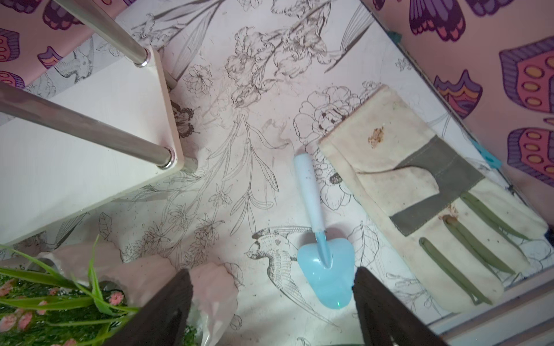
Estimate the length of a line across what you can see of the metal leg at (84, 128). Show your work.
True size ≈ 1.8 cm
Opposite edges: (81, 138), (89, 117)
Size in pixels = sqrt((89 - 81)^2 + (138 - 117)^2) = 22 px
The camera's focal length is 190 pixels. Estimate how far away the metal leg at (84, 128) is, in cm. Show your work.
Depth = focal length * true size / size in pixels = 190 * 1.8 / 22 = 15.5 cm
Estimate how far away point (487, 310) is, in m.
0.227
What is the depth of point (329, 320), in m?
0.258
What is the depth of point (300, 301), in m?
0.269
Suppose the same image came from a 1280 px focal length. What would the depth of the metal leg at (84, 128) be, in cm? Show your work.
Depth = focal length * true size / size in pixels = 1280 * 1.8 / 22 = 104.7 cm
